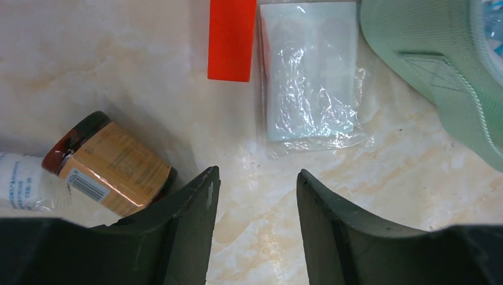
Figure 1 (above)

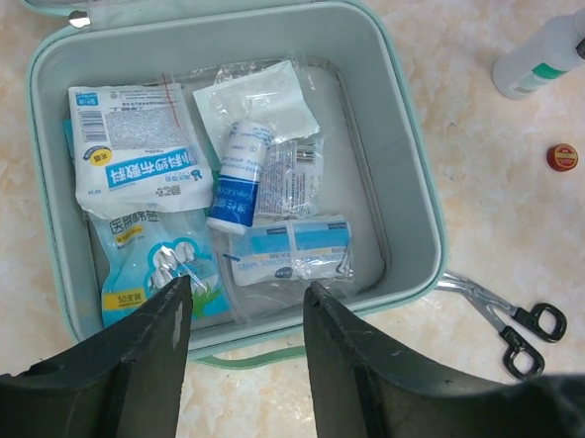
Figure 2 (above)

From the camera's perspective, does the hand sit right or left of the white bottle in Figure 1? Right
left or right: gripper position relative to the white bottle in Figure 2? Left
